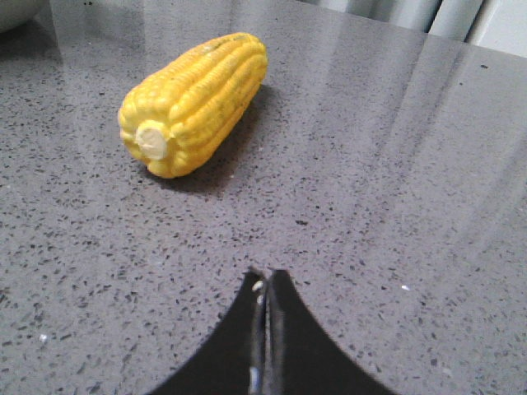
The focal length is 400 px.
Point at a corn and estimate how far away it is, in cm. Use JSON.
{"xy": [178, 115], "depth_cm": 18.4}
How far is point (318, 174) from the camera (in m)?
0.246
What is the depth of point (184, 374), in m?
0.065
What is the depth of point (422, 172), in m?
0.272
